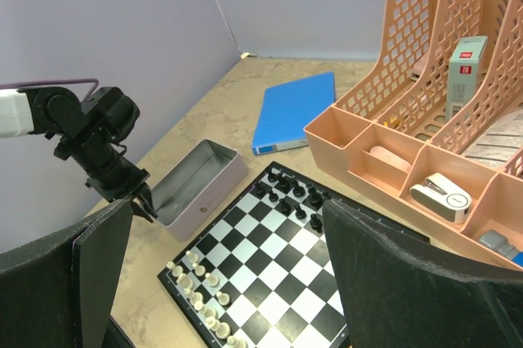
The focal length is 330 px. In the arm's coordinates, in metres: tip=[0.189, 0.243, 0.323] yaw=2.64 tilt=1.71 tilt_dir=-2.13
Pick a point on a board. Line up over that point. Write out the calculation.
Board: at (259, 248)
Going straight down, the gripper lands: below the picture
Gap right in the picture ≈ -0.081 m
Gap up in the picture ≈ 0.180 m
Picture right, in the arm's axes = (cos(yaw), sin(yaw)) = (cos(2.64), sin(2.64)) = (-0.877, 0.481)
Picture up, in the arm's axes = (-sin(yaw), cos(yaw)) = (-0.481, -0.877)
Move = gap right · picture right + gap up · picture up = -0.081 · (-0.877, 0.481) + 0.180 · (-0.481, -0.877) = (-0.016, -0.197) m
Target = tip + move = (0.189, 0.243) + (-0.016, -0.197) = (0.173, 0.046) m
Length of the move = √((-0.016)² + (-0.197)²) = 0.198 m
Lined up to begin with (within 0.02 m)? 0.198 ≥ 0.02, so no
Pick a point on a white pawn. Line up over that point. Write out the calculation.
White pawn: at (222, 297)
Going straight down, the gripper lands: below the picture
Gap right in the picture ≈ -0.138 m
Gap up in the picture ≈ 0.114 m
Picture right, in the arm's axes = (cos(yaw), sin(yaw)) = (cos(2.64), sin(2.64)) = (-0.877, 0.481)
Picture up, in the arm's axes = (-sin(yaw), cos(yaw)) = (-0.481, -0.877)
Move = gap right · picture right + gap up · picture up = -0.138 · (-0.877, 0.481) + 0.114 · (-0.481, -0.877) = (0.066, -0.166) m
Target = tip + move = (0.189, 0.243) + (0.066, -0.166) = (0.255, 0.077) m
Length of the move = √(0.066² + (-0.166)²) = 0.179 m
Lined up to begin with (within 0.02 m)? 0.179 ≥ 0.02, so no
